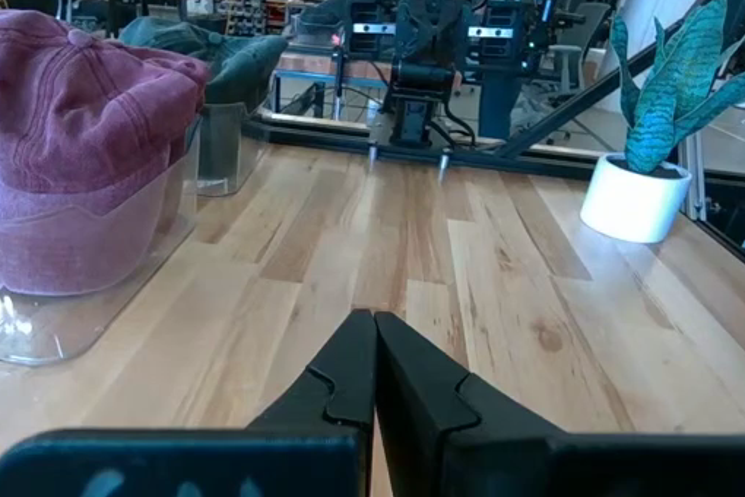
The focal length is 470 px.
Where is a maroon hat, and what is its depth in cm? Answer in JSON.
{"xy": [79, 104], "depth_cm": 37.6}
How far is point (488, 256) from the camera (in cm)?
47.9
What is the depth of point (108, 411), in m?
0.285
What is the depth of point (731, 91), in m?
0.479
